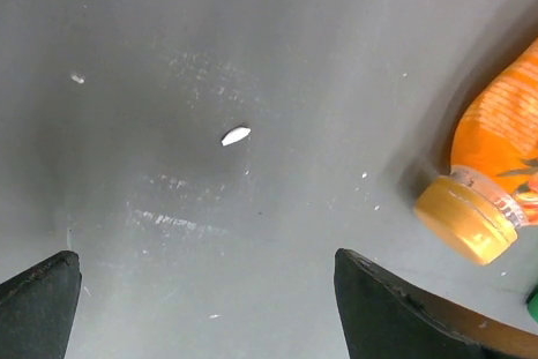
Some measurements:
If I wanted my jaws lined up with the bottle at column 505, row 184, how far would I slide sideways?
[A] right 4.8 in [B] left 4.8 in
[A] right 4.8 in
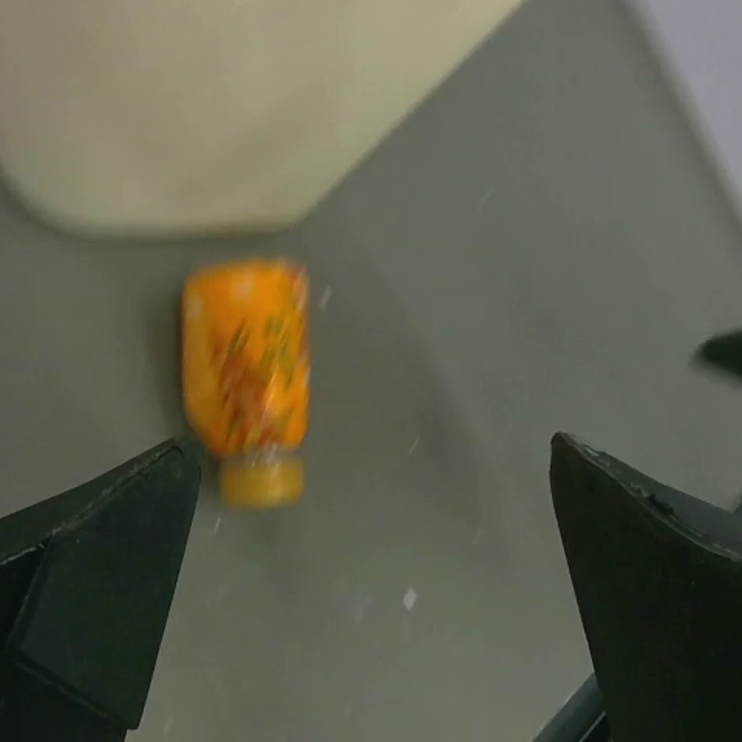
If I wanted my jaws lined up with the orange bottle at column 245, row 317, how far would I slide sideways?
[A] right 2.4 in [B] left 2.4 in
[B] left 2.4 in
